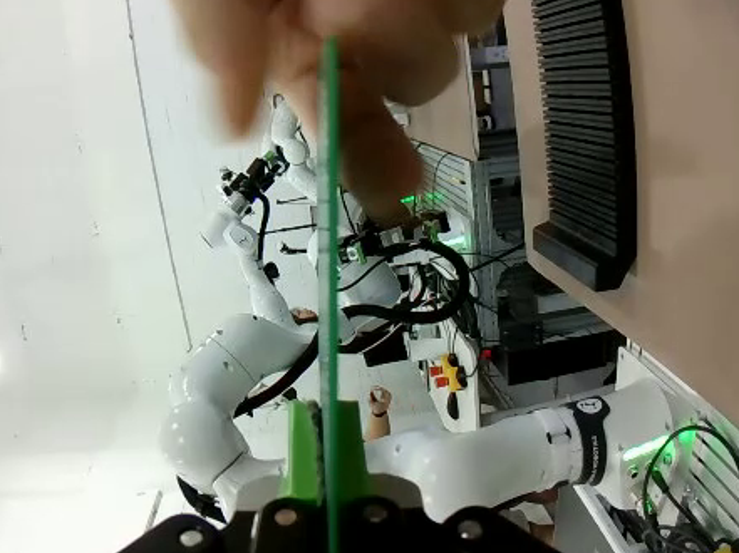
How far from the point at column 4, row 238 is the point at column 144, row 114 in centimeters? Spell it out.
one hundred seventy-five centimetres
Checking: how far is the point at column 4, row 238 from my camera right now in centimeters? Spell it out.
four hundred seventy-six centimetres
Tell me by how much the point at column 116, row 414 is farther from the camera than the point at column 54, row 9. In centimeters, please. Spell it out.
one hundred one centimetres
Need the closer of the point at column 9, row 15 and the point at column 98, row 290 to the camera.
the point at column 9, row 15
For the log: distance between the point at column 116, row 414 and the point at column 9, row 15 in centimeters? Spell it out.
three hundred seventy-five centimetres
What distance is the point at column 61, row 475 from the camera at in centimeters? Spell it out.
four hundred thirty-seven centimetres
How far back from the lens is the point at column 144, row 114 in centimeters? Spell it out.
four hundred seventy-one centimetres
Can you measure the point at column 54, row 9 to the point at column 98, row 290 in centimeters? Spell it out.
two hundred fifty-seven centimetres
